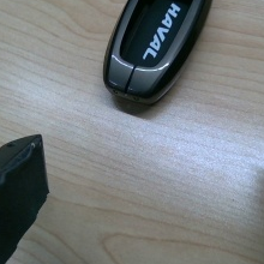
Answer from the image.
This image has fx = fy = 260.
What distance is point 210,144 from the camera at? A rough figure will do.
117 millimeters
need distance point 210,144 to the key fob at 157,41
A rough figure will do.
57 millimeters
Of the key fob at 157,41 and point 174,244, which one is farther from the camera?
the key fob at 157,41
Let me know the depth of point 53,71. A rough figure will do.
142 millimeters
